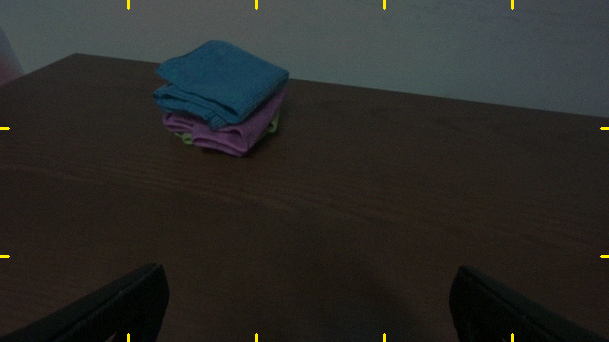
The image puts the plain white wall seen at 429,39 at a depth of 553 millimeters.
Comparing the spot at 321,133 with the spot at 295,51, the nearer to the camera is the spot at 321,133.
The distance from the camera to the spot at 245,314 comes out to 239 millimeters.
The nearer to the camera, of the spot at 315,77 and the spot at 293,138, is the spot at 293,138.
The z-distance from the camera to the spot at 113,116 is 452 millimeters.
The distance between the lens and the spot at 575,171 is 430 millimeters.
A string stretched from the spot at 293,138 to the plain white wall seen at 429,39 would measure 325 millimeters.
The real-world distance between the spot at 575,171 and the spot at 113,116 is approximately 669 millimeters.
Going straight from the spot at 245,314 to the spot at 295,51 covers 497 millimeters.
